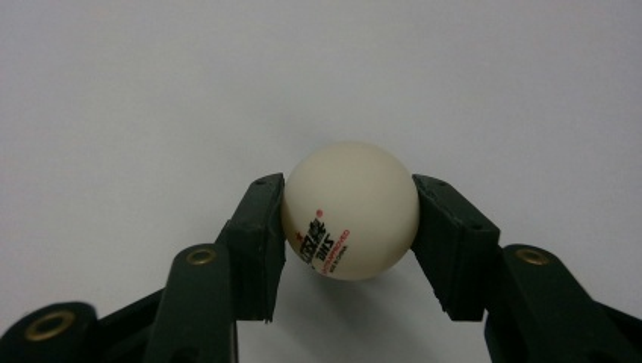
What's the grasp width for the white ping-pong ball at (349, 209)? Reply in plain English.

About 3.2 centimeters.

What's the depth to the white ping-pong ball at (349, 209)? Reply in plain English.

About 6.8 centimeters from the camera.

